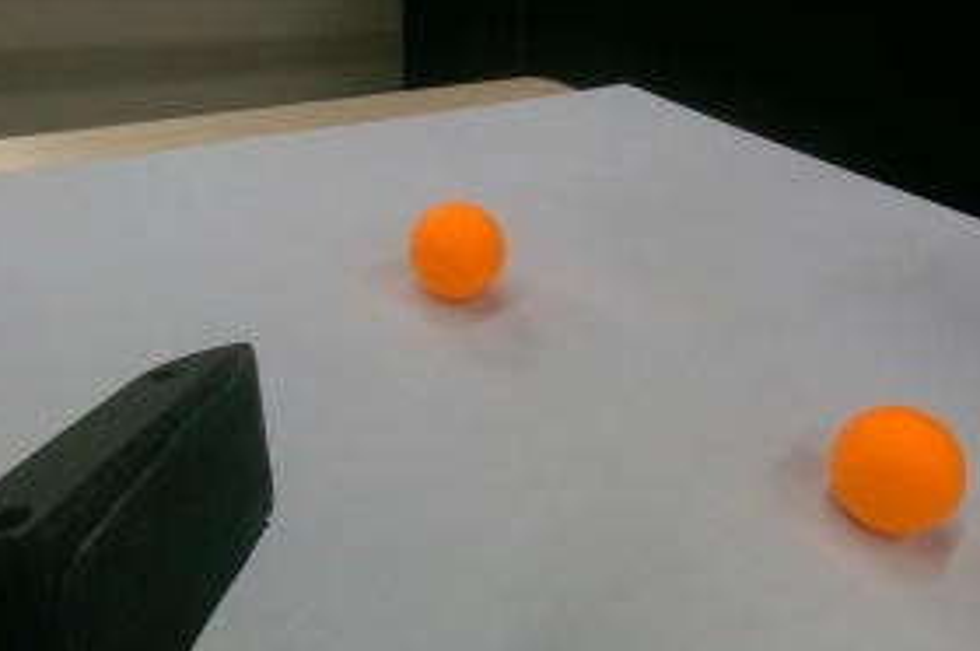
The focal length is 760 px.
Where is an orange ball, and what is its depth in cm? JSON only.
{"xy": [901, 470], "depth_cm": 22.5}
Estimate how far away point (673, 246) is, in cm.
40.1
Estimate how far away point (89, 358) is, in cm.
25.9
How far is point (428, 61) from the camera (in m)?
1.417
